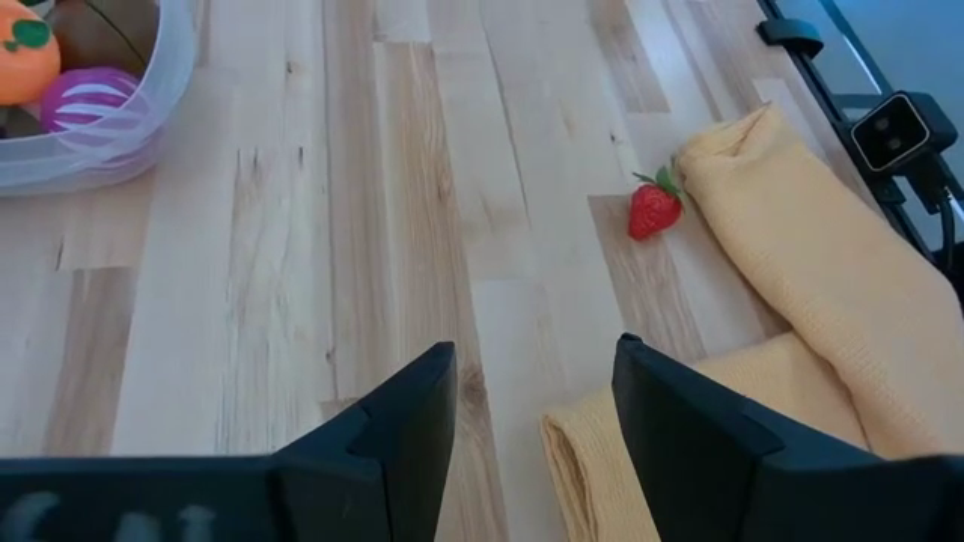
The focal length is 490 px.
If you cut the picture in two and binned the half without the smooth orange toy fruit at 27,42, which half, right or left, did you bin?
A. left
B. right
B
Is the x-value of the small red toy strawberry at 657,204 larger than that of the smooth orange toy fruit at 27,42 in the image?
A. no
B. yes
B
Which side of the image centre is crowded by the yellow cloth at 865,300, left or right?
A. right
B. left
A
